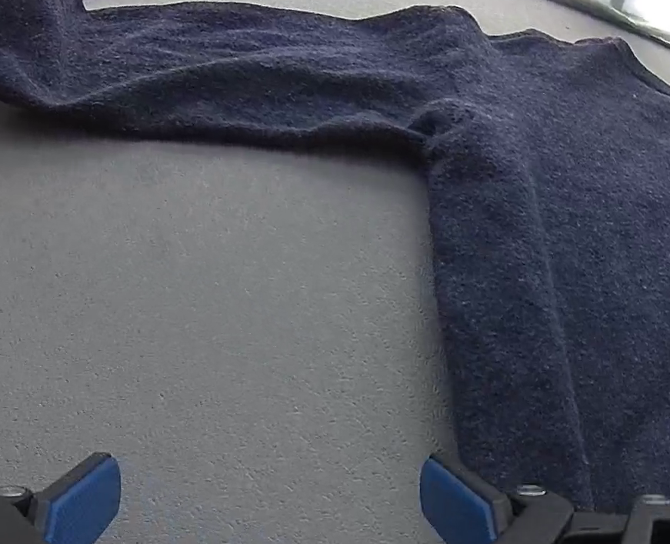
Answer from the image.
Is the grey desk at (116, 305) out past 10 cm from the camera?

Yep.

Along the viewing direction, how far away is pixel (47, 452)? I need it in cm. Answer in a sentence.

The range from the camera to pixel (47, 452) is 17.2 cm.

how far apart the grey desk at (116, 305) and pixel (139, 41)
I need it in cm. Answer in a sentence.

As the crow flies, the grey desk at (116, 305) to pixel (139, 41) is 23.0 cm.

